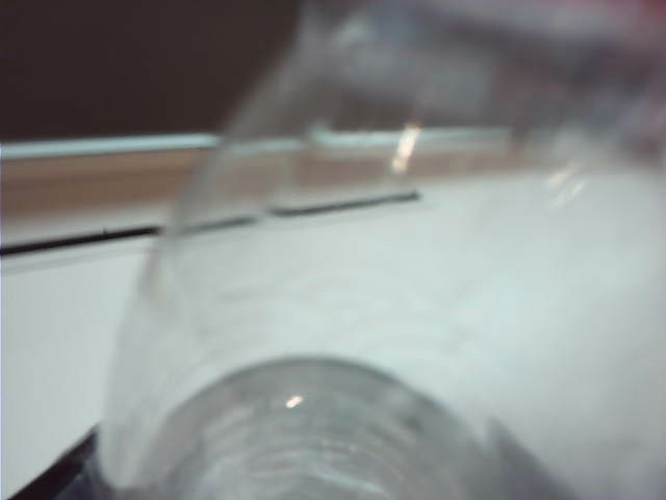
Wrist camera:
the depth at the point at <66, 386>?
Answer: 23.5 cm
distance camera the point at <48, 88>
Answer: 37.8 cm
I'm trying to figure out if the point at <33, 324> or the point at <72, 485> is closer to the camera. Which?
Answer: the point at <72, 485>
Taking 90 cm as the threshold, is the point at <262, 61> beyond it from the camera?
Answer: no
